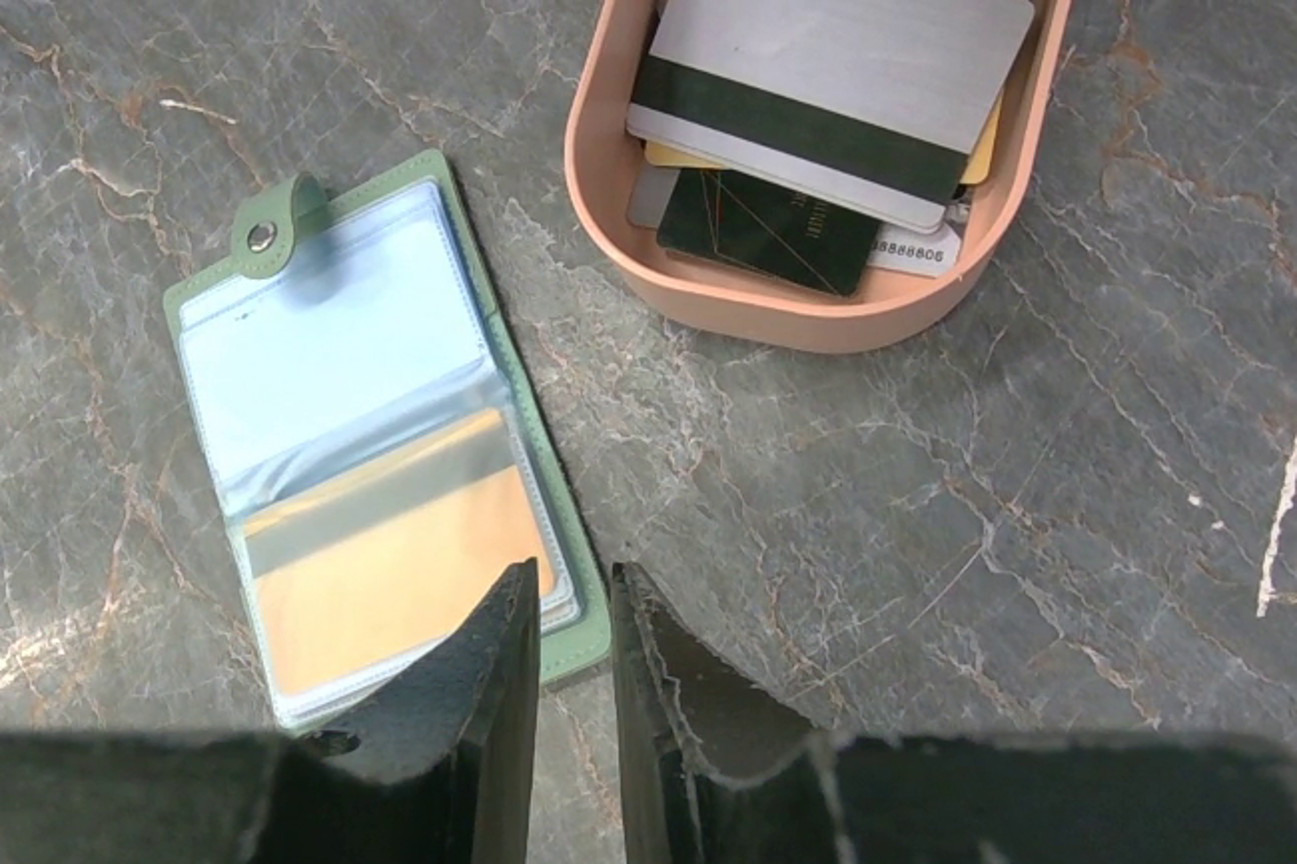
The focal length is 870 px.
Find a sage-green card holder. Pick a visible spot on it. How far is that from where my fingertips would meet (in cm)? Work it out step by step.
Where the fingertips would meet: at (573, 579), depth ≈ 15.0 cm
Sage-green card holder: at (378, 449), depth ≈ 24.4 cm
Forward = object depth - fingertip depth = 24.4 - 15.0 = 9.4 cm
Right of the fingertips ≈ -5.6 cm
Down from the fingertips ≈ -2.6 cm
Total distance = √(forward² + right² + down²) = √(9.4² + (-5.6)² + (-2.6)²) = 11.2 cm
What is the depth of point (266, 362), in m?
0.26
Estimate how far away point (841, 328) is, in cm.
19.5
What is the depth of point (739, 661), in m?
0.22
